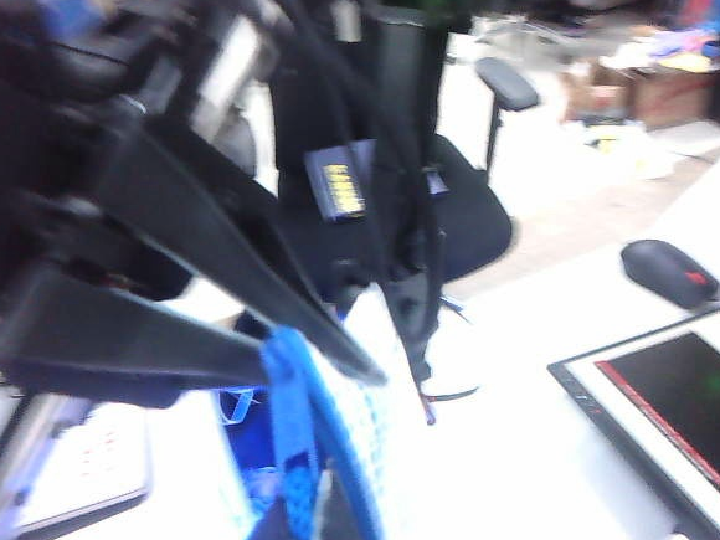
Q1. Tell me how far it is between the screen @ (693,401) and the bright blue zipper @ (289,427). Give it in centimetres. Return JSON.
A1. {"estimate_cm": 49.4}

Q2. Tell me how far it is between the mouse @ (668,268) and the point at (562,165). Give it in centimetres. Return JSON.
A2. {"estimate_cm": 198.6}

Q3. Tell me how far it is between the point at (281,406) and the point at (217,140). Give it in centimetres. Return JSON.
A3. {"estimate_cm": 9.6}

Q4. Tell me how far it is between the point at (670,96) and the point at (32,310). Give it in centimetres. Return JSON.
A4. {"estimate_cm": 305.5}

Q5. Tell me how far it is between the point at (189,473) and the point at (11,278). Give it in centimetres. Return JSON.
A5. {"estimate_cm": 40.2}

